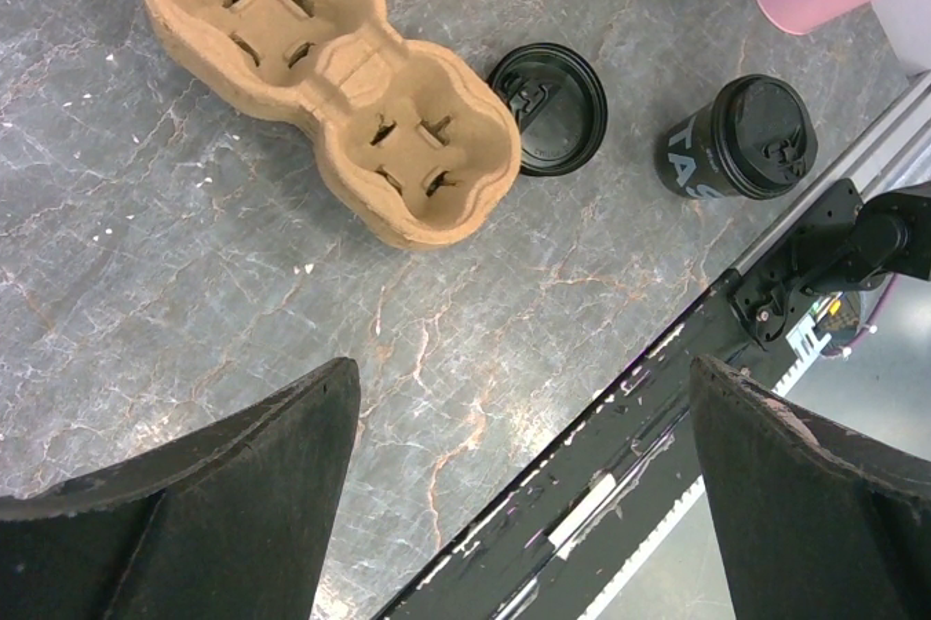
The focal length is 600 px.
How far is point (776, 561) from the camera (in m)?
0.10
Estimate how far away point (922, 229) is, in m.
0.43
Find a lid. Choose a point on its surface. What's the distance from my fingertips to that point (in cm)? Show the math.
Where the fingertips would meet: pixel (520, 365), depth ≈ 14.9 cm
Lid: pixel (546, 83), depth ≈ 43.1 cm
Ahead = object depth − fingertip depth = 43.1 − 14.9 = 28.2 cm
Right of the fingertips ≈ 1.5 cm
Down from the fingertips ≈ -16.9 cm
Straight-line distance = √(ahead² + right² + down²) = √(28.2² + 1.5² + (-16.9)²) = 32.9 cm
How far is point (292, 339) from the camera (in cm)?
38.0
